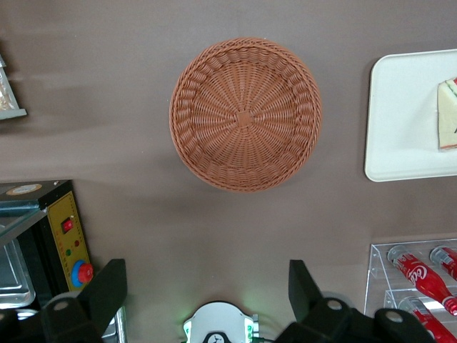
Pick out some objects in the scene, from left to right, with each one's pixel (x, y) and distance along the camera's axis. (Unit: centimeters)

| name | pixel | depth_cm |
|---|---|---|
| brown wicker basket | [245, 113] | 57.2 |
| clear plastic bin | [386, 286] | 72.4 |
| white rectangular tray | [402, 143] | 60.5 |
| red cola bottle | [414, 306] | 66.1 |
| red cola bottle | [423, 277] | 60.1 |

